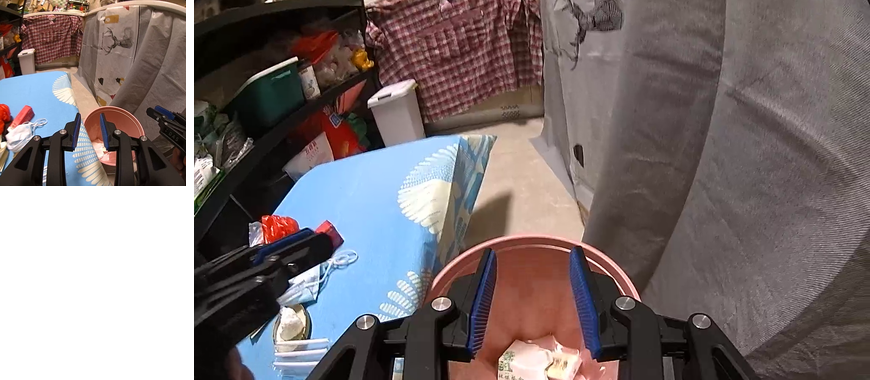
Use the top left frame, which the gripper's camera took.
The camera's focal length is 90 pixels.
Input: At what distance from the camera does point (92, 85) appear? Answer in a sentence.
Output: Relative to the camera, point (92, 85) sits at a depth of 843 mm.
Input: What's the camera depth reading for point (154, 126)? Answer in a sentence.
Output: The z-distance from the camera to point (154, 126) is 297 mm.
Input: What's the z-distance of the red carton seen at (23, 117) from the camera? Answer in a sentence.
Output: The red carton seen at (23, 117) sits 180 mm from the camera.
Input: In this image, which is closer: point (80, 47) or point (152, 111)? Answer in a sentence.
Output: Checking point (80, 47) against point (152, 111), the one with less depth is point (152, 111).
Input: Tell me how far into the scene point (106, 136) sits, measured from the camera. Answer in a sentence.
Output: The depth of point (106, 136) is 75 mm.
